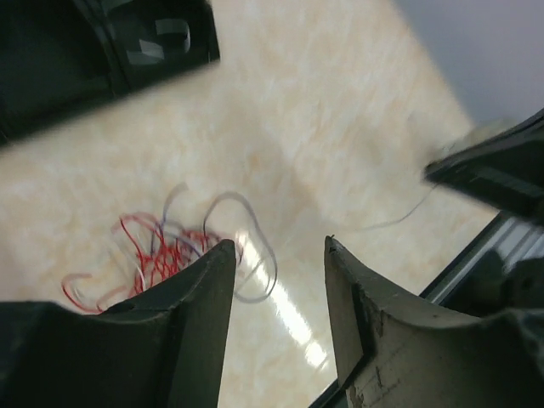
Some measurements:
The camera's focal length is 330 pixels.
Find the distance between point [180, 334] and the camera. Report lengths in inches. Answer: 2.8 inches.
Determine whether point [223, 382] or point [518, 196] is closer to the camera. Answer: Point [518, 196].
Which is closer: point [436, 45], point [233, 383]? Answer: Point [233, 383].
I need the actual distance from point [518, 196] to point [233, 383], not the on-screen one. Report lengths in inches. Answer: 12.4 inches.
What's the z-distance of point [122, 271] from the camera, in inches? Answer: 13.3 inches.
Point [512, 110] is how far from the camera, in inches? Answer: 24.0 inches.
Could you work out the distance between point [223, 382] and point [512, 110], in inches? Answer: 26.2 inches.
